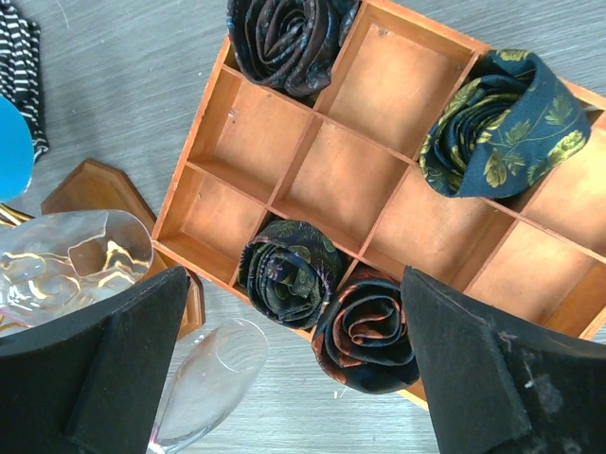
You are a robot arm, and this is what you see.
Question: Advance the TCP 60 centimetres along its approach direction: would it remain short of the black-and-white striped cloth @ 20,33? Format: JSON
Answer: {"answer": false}

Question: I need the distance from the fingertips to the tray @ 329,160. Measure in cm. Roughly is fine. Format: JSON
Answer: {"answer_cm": 20}

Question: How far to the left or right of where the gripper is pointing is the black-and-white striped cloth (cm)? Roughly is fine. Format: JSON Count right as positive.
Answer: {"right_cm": -28}

